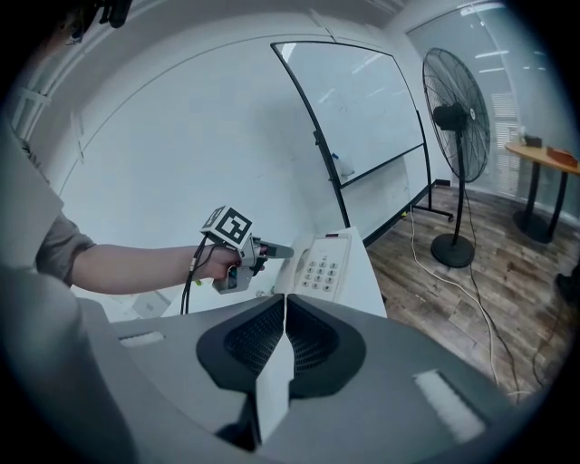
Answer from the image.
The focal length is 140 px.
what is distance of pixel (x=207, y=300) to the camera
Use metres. 0.479 metres
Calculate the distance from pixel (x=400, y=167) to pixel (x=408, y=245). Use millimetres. 810 millimetres
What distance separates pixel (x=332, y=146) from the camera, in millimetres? 612 millimetres
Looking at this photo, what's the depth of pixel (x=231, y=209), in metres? 0.235 metres
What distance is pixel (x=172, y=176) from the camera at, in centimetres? 68.0 centimetres
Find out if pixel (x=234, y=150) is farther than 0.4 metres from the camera yes
